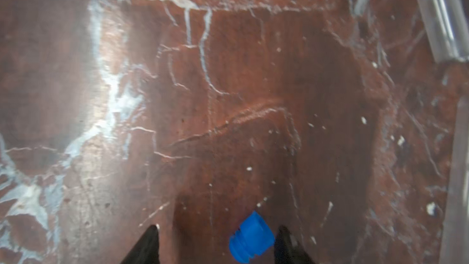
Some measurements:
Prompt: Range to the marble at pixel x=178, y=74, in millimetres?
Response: 114

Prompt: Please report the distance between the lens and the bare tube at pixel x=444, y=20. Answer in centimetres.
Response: 11.8

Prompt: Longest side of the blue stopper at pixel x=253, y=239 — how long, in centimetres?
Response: 2.4

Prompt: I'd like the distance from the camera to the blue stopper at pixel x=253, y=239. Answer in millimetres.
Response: 106

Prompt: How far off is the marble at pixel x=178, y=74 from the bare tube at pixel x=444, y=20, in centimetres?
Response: 14.8

